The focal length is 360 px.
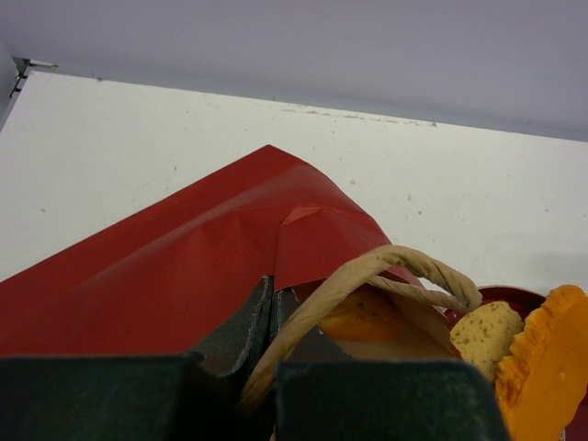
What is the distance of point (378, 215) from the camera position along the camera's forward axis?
1.679 ft

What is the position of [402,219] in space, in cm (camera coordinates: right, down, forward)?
(14.9, -0.6, 51.7)

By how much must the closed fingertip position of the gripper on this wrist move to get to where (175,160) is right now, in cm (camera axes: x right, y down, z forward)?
(-16.1, -11.0, 33.9)

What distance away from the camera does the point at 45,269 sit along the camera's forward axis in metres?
0.363

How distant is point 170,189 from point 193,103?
0.562 ft

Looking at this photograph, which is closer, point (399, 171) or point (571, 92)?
point (399, 171)

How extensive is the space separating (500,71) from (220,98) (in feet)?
1.569

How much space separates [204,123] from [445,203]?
1.269 ft

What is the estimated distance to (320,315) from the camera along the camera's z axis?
0.095 meters

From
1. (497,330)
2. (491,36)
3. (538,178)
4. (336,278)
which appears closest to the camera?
(336,278)

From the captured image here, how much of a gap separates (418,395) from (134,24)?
615 mm

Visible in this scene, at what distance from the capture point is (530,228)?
0.565 m

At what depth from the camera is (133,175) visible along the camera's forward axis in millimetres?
460

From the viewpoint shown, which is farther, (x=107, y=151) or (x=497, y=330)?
(x=107, y=151)

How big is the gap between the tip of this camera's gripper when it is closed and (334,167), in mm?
414

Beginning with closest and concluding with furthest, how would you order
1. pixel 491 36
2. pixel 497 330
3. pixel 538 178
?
pixel 497 330
pixel 491 36
pixel 538 178

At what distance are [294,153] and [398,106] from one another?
0.829 ft

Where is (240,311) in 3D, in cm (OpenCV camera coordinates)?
(-1.8, 2.7, 10.9)

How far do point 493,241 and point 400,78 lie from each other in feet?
1.019

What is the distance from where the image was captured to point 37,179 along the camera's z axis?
42.8 centimetres

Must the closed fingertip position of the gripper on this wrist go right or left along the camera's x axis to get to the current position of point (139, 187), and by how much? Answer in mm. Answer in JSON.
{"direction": "left", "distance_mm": 195}

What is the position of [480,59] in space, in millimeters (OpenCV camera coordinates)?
(302, -273, 590)

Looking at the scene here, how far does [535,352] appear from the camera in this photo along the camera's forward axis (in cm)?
36.7

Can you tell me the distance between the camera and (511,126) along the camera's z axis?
721 millimetres

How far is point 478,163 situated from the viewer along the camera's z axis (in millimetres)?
624

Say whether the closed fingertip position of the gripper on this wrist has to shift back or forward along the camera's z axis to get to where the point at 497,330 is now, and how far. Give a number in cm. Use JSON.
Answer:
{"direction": "forward", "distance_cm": 27.0}

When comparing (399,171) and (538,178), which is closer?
(399,171)
